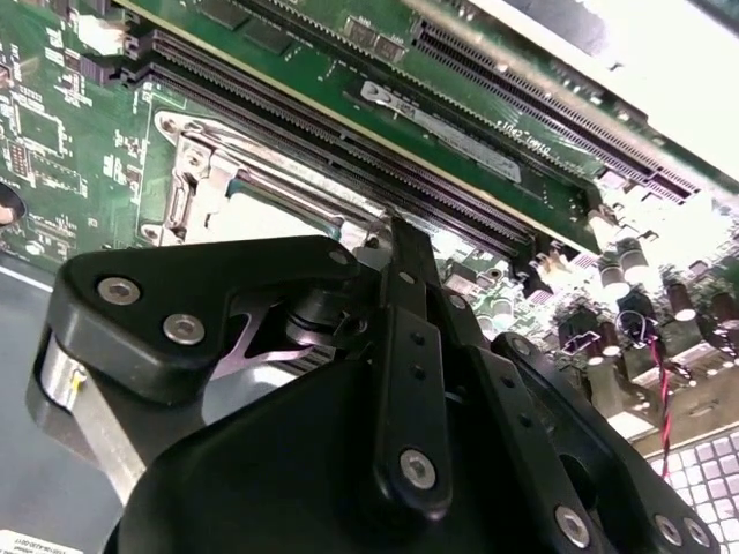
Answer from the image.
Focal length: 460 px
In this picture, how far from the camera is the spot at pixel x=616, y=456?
approx. 9.4 cm
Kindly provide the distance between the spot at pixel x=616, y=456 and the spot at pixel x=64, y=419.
approx. 10.8 cm
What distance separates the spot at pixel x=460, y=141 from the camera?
approx. 12.0 cm
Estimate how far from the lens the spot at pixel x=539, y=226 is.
approx. 11.6 cm
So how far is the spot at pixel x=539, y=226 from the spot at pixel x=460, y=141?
approx. 3.0 cm
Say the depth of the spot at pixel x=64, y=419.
approx. 8.1 cm
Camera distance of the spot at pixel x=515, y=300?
approx. 18.1 cm
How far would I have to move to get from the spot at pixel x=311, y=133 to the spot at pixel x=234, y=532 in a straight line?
approx. 11.9 cm
